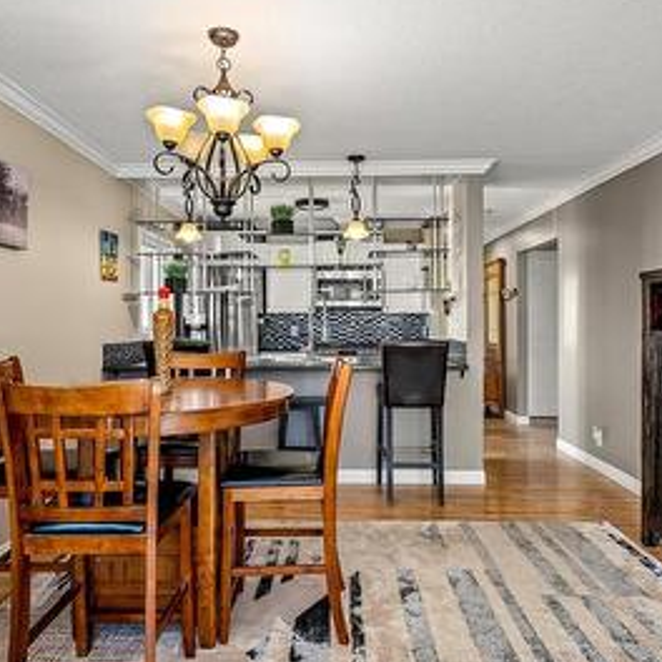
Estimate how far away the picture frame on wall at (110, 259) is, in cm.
488.3
